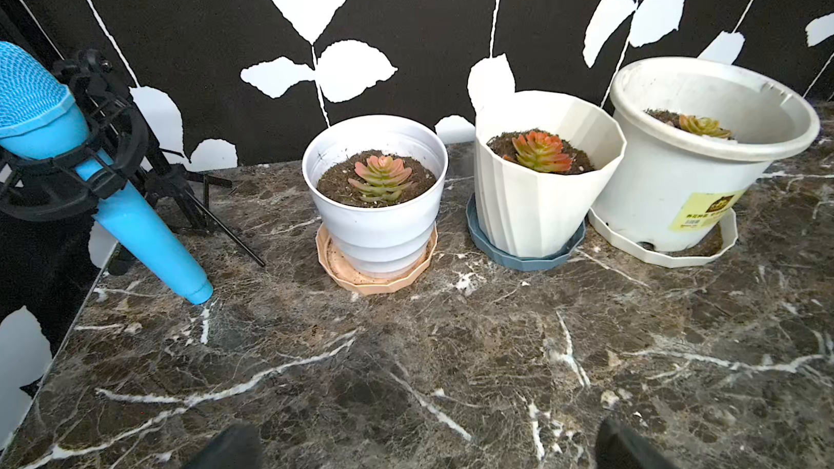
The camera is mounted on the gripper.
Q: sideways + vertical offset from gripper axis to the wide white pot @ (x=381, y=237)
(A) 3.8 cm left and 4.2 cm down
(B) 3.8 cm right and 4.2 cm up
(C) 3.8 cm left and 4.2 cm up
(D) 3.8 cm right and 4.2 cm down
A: (A)
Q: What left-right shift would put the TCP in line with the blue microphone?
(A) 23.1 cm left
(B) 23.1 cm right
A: (A)
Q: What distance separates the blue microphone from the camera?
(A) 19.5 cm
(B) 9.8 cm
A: (A)
